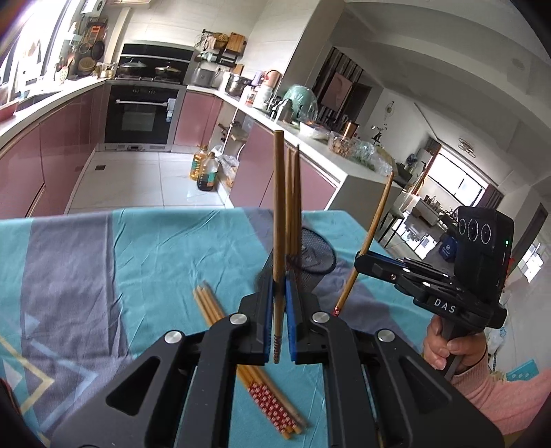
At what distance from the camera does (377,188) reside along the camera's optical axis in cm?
92.6

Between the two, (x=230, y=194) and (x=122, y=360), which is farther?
(x=230, y=194)

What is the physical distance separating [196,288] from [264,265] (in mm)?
115

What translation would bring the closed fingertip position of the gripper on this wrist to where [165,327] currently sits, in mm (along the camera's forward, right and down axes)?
(69, -131, 87)

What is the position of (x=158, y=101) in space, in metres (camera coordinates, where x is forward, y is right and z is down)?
(1.650, -1.208, -1.228)

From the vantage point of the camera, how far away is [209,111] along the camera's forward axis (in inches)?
79.35

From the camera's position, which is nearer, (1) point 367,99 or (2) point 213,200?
(2) point 213,200

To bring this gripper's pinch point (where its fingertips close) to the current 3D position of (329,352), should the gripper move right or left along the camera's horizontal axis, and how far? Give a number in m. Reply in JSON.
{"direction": "right", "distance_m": 0.019}

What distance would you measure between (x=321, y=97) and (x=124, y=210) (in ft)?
11.989

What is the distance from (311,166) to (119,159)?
6.360 feet

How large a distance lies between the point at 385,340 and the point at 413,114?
6097 millimetres

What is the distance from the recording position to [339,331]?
7.3 cm

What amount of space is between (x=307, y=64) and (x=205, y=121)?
4.114 feet

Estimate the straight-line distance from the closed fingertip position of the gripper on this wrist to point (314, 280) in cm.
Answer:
13.7

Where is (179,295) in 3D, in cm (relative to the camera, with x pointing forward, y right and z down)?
(24.4, -12.7, 9.5)

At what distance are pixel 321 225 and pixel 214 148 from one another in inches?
67.88

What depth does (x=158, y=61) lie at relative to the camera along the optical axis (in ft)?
4.995

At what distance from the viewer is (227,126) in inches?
67.35

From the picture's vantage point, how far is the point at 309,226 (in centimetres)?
49.9

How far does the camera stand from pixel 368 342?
7.1cm

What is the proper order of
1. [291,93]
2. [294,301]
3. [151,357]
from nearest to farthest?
[151,357], [294,301], [291,93]

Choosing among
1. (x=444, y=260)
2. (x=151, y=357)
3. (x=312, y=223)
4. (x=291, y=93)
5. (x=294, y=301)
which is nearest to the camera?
(x=151, y=357)

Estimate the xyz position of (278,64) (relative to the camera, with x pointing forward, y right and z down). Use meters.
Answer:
(1.539, 0.005, -1.437)

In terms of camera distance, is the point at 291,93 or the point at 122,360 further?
the point at 291,93

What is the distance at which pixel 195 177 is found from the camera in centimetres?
182.8

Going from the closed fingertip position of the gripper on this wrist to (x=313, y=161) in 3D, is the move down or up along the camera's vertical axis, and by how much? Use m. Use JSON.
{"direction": "up", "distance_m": 0.300}

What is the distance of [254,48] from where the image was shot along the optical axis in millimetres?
1867
